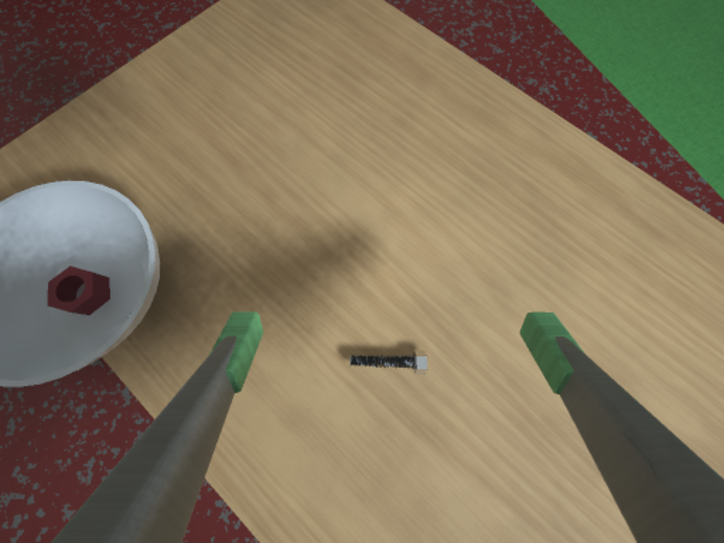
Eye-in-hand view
the bowl @ <54, 243> distance to camera - 19.5 centimeters
closer to viewer the bolt @ <395, 361> vs the spot at pixel <574, 185> - the bolt @ <395, 361>
distance from camera to the spot at pixel <30, 74> - 24.7 centimeters
the spot at pixel <273, 282> camera range - 20.1 centimeters
depth reading for the spot at pixel <374, 183> - 22.3 centimeters
the spot at pixel <98, 198> observed depth - 18.5 centimeters
the bowl @ <54, 243> to the bolt @ <395, 361> straight line - 23.1 centimeters
camera range to the nut @ <69, 289> - 18.9 centimeters
